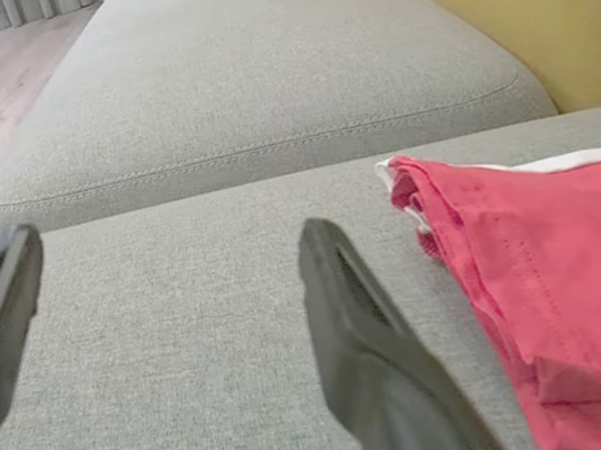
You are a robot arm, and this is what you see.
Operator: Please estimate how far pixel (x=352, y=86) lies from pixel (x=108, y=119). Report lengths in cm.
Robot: It comes to 24.2 cm.
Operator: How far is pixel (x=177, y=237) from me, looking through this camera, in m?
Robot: 0.379 m.
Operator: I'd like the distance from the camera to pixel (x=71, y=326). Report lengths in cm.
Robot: Approximately 31.0 cm.
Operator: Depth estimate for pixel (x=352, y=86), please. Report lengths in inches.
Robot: 24.1 in from the camera.
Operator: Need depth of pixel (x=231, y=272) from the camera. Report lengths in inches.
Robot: Maybe 13.2 in.
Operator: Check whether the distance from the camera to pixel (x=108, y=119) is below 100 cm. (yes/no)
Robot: yes
